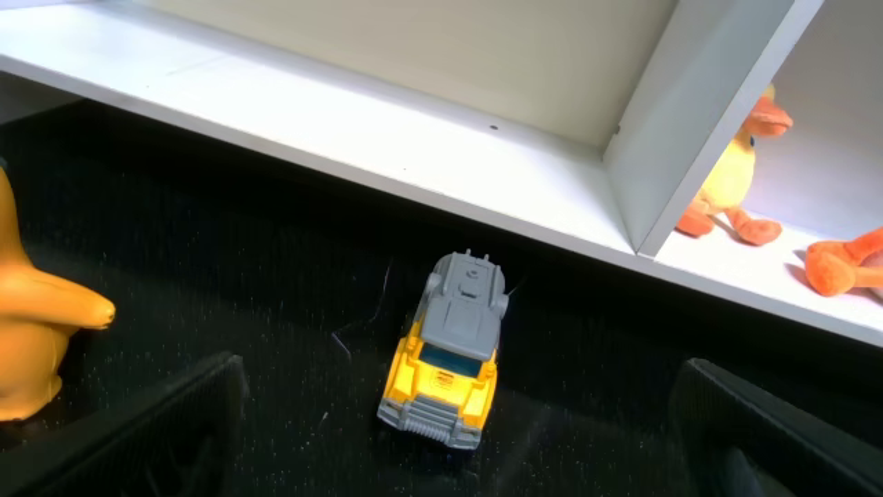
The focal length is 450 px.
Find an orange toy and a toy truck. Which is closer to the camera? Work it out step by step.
Orange toy: pixel (838, 275), depth ≈ 30.9 cm
Toy truck: pixel (439, 388), depth ≈ 23.3 cm
Comparison: 23.3 < 30.9
Closer to the camera: toy truck
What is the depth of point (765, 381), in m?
0.37
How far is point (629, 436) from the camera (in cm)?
29.1
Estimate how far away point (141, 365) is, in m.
0.25
